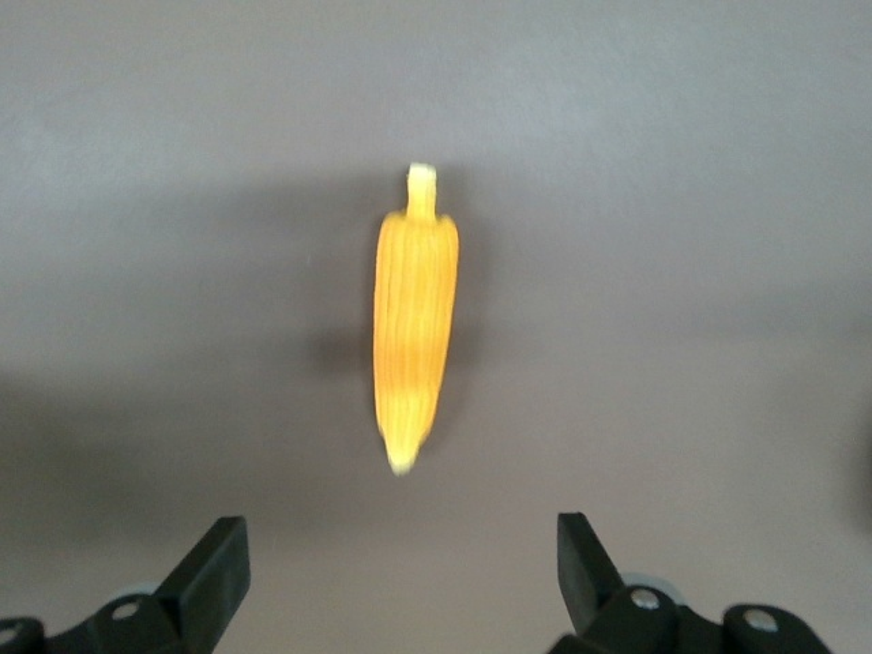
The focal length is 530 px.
The true width of the corn is 5cm.
